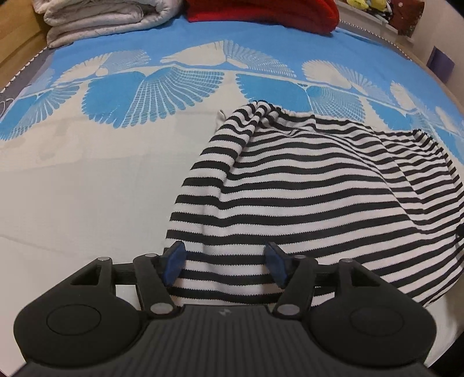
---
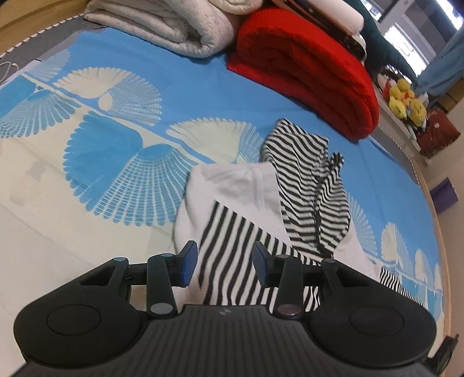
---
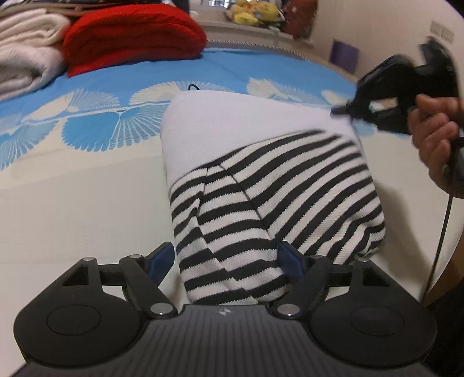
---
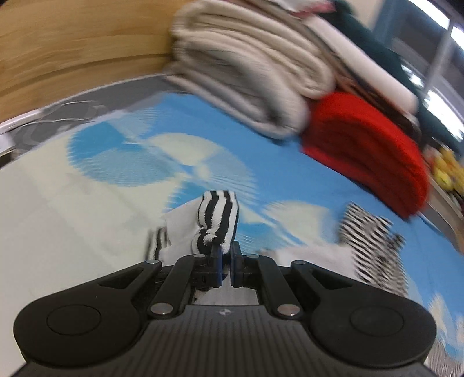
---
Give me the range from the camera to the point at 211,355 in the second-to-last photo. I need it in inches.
1.6
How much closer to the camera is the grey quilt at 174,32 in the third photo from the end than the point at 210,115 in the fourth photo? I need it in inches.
6.7
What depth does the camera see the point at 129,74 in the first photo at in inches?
13.5
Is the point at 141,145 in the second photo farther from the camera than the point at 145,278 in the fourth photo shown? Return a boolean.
true
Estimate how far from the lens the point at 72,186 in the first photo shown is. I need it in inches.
8.7
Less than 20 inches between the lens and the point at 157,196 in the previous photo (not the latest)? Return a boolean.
true
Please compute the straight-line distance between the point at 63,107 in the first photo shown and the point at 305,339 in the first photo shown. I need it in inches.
18.1
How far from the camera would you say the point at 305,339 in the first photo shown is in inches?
1.8
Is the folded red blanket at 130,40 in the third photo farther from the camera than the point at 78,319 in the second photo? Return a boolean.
true
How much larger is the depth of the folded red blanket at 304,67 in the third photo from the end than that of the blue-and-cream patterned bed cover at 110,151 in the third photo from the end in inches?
8.7
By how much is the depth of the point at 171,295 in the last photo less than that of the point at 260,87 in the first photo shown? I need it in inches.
10.9
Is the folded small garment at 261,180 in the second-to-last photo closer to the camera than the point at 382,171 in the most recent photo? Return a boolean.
true
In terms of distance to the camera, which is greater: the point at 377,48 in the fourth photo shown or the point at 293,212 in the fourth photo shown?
point at 377,48 in the fourth photo shown
